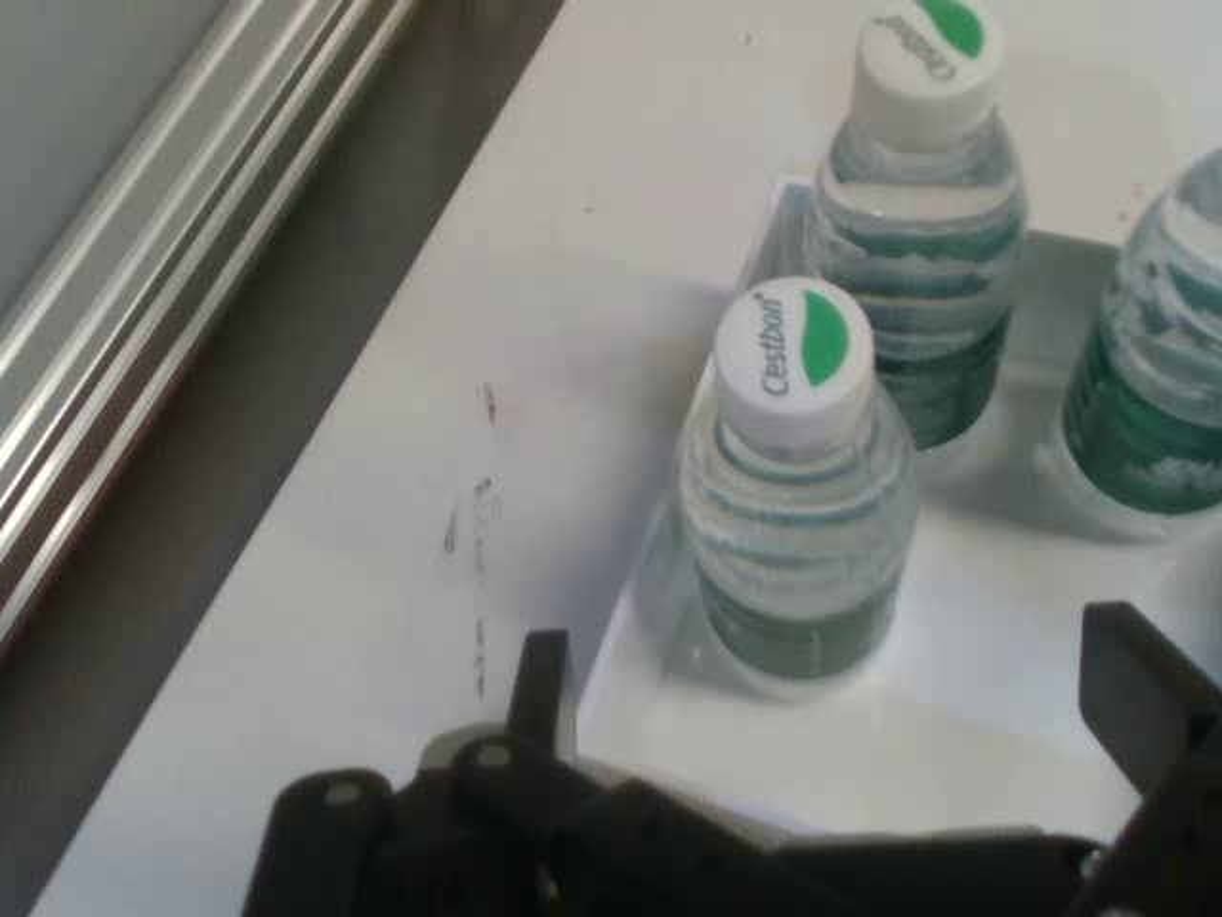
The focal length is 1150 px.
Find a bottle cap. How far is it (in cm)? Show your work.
Pixel: (795, 339)
Opposite edges: (794, 277), (794, 449)
Size in the image = 449 - 277 = 172 px
Actual size ≈ 3.5 cm
Distance = focal length · actual size / size in the image = 1150 · 3.5 / 172 = 23.4 cm
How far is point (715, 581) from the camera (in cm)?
30.5
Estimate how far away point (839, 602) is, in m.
0.294
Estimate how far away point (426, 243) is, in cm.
49.2
